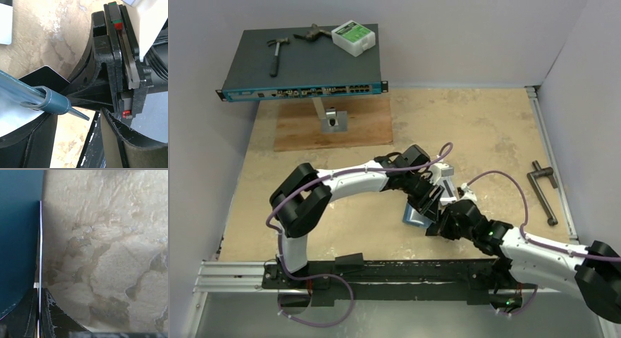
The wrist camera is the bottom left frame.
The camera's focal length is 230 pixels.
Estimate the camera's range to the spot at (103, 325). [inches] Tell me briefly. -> About 5.7 inches from the camera.
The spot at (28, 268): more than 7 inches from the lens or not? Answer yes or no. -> No
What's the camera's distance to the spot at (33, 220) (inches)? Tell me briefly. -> 5.2 inches or so.
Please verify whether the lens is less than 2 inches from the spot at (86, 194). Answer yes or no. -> No
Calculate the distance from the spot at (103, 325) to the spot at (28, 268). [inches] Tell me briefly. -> I'd say 2.3 inches.
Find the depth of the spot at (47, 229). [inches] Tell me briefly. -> Somewhere near 5.7 inches.
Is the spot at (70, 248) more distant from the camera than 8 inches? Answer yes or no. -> No
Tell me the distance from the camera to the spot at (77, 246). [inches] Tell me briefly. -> The spot at (77, 246) sits about 5.4 inches away.
